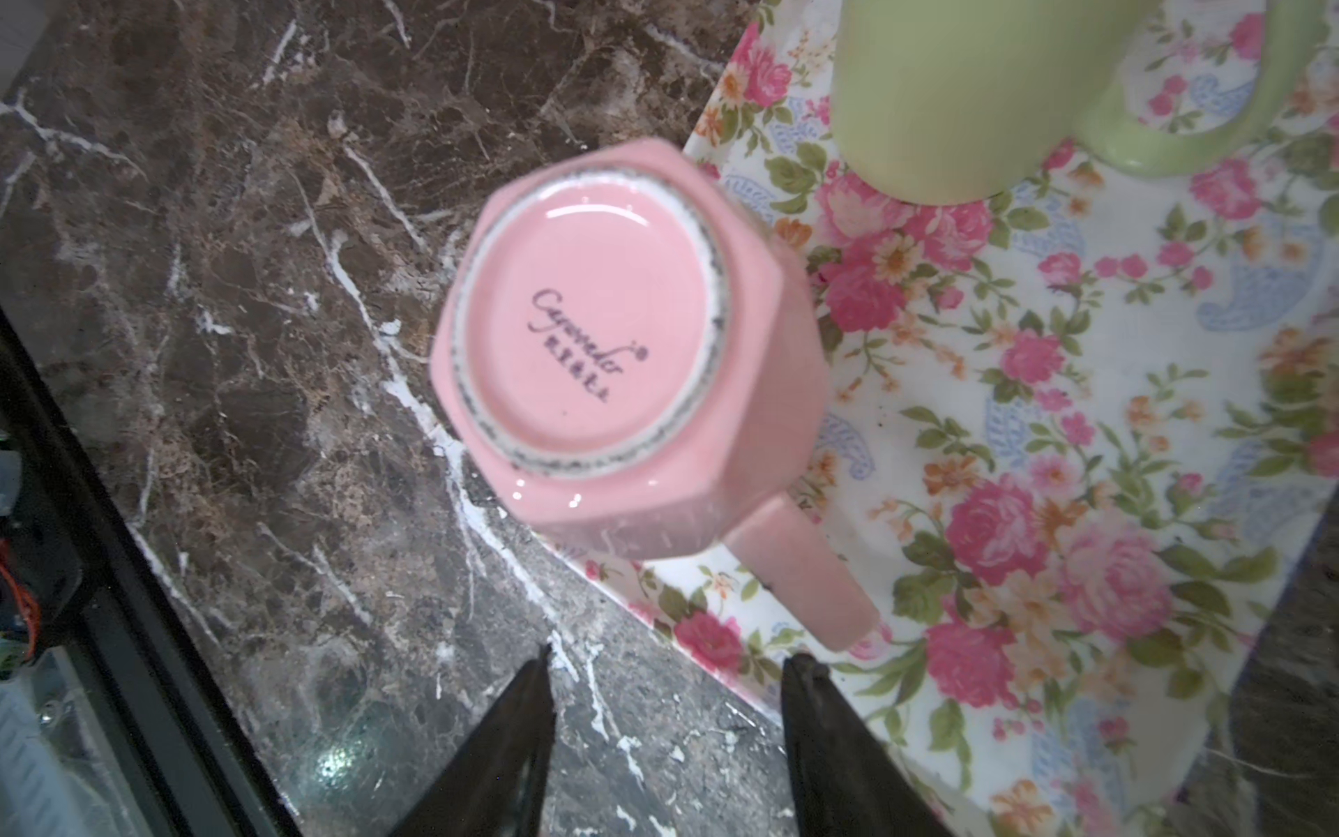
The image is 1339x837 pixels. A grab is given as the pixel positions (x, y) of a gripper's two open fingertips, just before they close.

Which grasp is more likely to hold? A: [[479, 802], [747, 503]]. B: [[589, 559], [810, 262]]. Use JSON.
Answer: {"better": "B", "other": "finger_hits_object"}

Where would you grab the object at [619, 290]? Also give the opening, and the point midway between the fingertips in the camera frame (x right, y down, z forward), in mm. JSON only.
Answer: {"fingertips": [[583, 586], [849, 262]], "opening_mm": 82, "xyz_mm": [9, 3, 95]}

